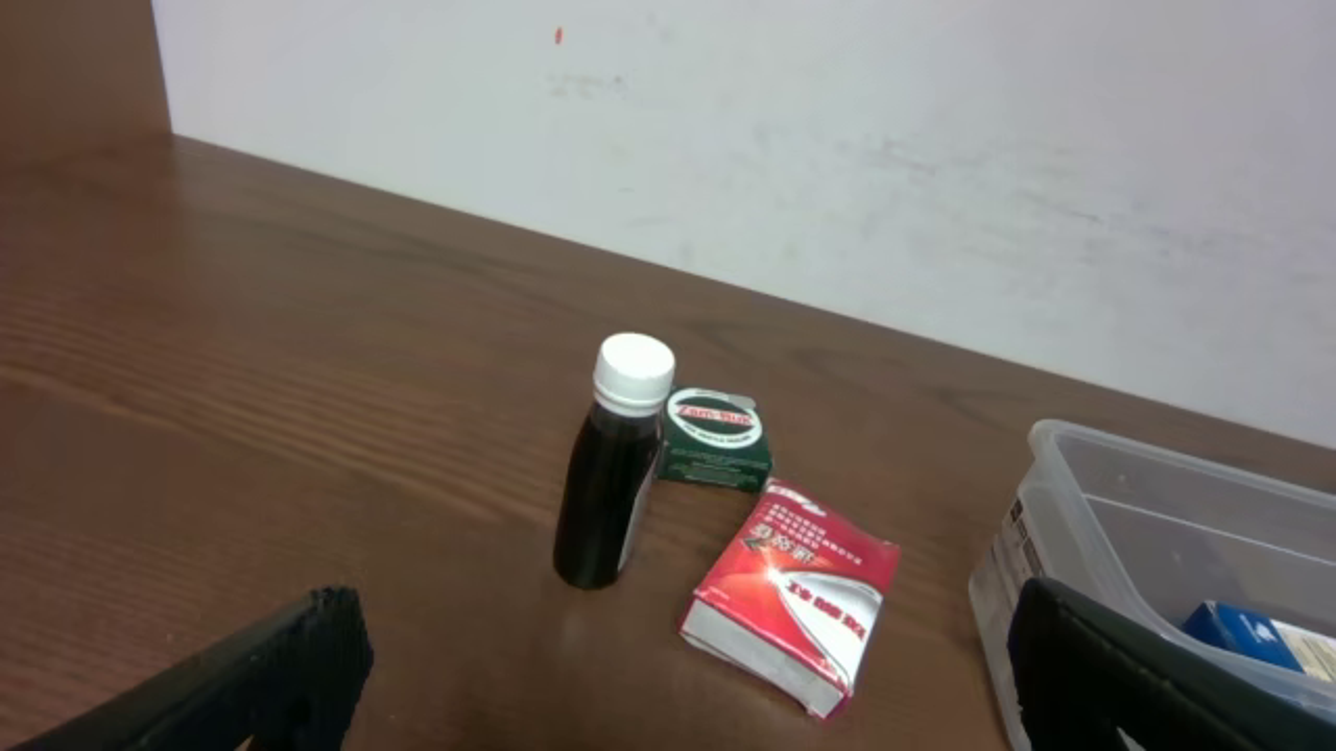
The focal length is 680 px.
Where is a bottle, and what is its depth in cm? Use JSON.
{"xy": [610, 472], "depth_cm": 26.6}
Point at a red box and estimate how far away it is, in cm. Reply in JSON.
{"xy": [785, 603], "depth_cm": 27.3}
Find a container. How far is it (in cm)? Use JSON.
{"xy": [1157, 528], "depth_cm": 32.6}
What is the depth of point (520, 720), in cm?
24.6
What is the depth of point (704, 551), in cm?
33.7
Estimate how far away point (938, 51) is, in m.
0.505
